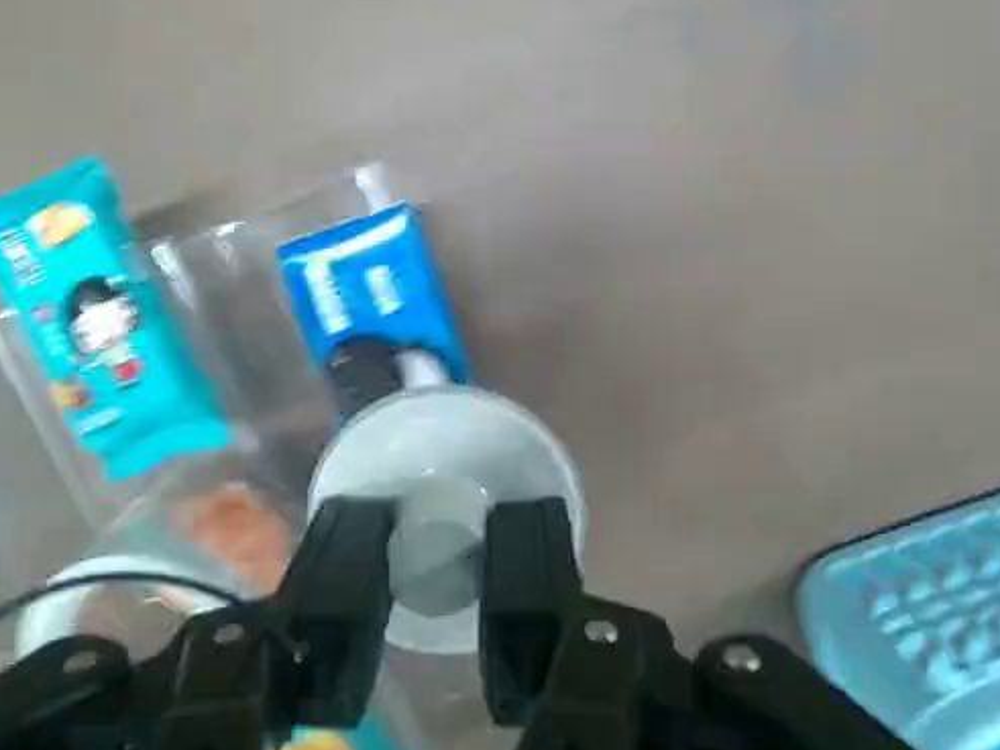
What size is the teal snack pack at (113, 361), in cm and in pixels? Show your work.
Physical span: about 11.9 cm
Edges: (28, 185), (162, 461)
Apparent span = sqrt((162 - 28)^2 + (461 - 185)^2) = 307 px
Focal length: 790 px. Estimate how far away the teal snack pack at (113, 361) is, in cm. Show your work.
Depth = focal length * physical span / apparent span = 790 * 11.9 / 307 = 30.6 cm
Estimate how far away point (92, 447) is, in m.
0.309
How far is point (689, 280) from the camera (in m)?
0.425
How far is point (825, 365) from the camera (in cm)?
43.3
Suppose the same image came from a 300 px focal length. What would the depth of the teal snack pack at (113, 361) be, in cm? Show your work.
Depth = focal length * physical span / apparent span = 300 * 11.9 / 307 = 11.6 cm
